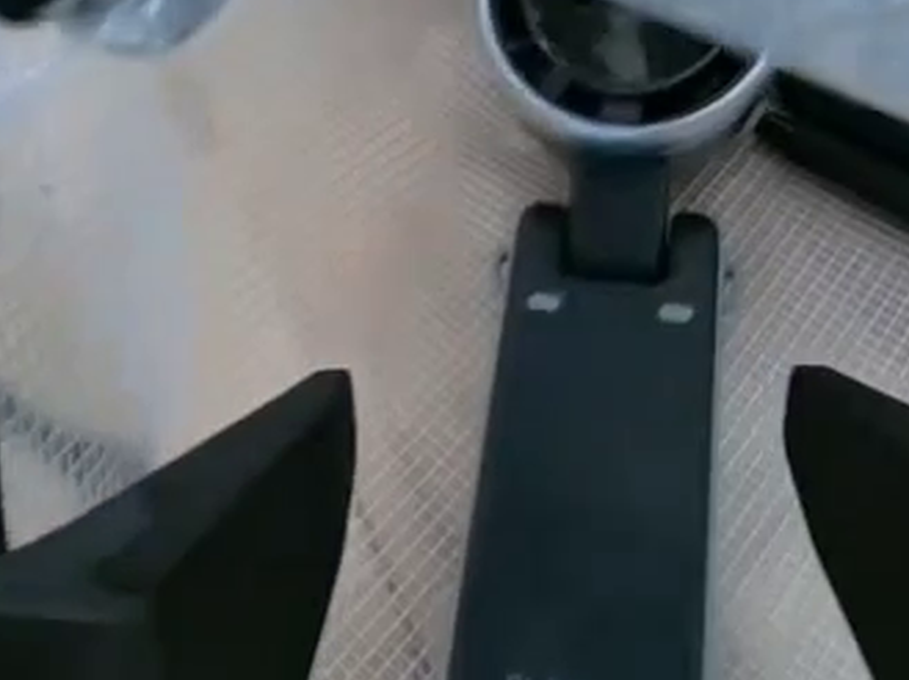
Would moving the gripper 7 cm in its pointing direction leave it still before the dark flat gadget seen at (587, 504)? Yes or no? no
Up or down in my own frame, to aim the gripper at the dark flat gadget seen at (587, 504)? down
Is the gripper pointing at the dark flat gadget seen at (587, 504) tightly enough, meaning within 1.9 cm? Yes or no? no
